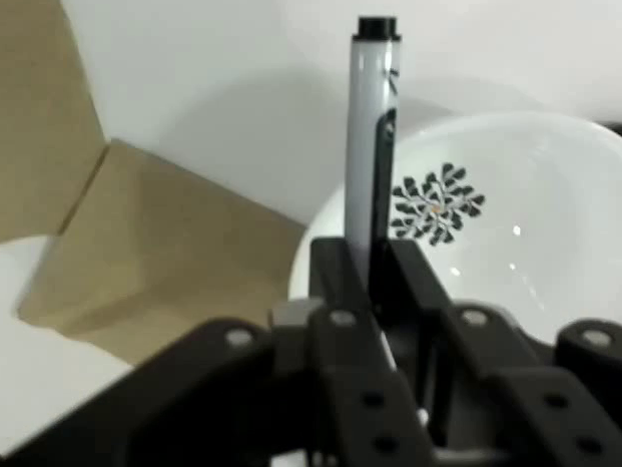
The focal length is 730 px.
| the pen at pixel [363, 134] distance to camera (inches) | 6 |
| more distant: the bowl at pixel [545, 224] or the spot at pixel [33, 28] | bowl at pixel [545, 224] |
| extra depth of the spot at pixel [405, 169] over the spot at pixel [317, 323] (inches) | 7 |
| distance the pen at pixel [363, 134] to the spot at pixel [521, 266] (inches) | 8 |
